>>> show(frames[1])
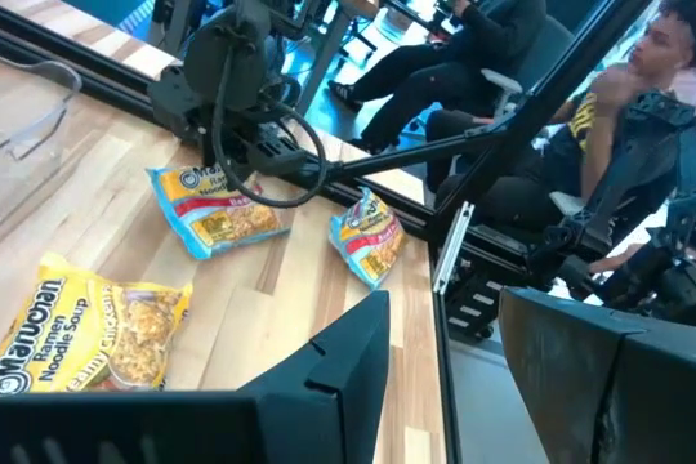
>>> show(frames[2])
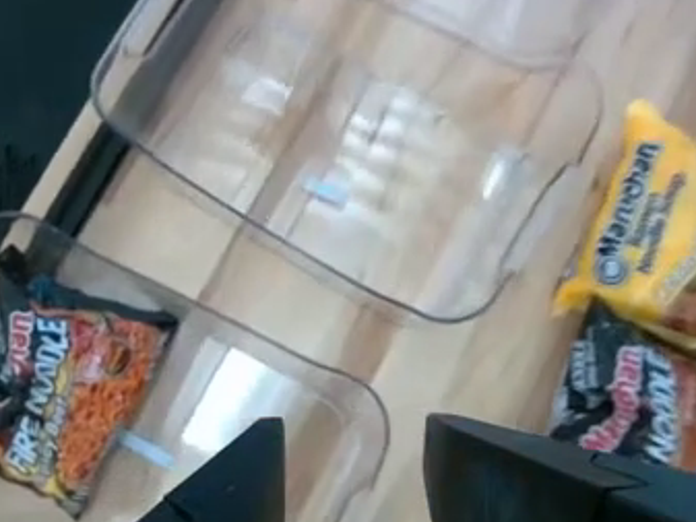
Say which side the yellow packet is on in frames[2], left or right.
right
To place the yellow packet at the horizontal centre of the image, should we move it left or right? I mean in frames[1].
right
